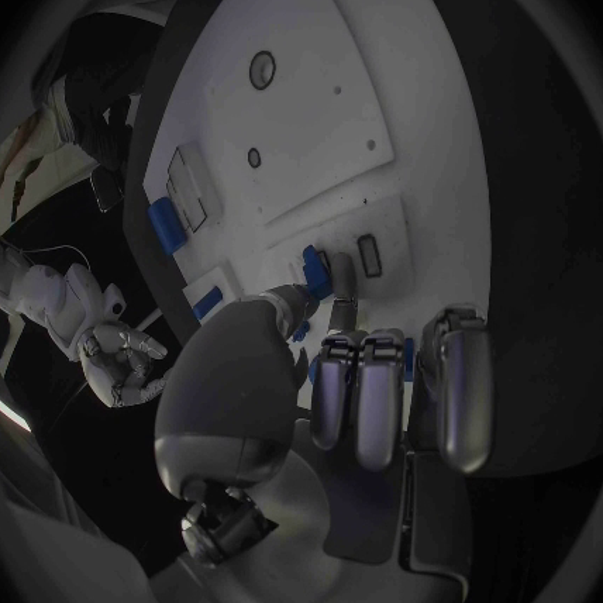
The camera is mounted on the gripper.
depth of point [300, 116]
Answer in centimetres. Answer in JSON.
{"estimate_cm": 9.6}
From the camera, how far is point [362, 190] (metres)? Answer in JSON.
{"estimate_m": 0.108}
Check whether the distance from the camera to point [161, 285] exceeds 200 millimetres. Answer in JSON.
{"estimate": true}
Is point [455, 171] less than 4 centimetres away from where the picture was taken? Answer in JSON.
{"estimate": false}
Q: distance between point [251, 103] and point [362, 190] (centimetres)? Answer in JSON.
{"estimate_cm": 9.4}
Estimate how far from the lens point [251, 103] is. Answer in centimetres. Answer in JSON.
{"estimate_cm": 10.7}
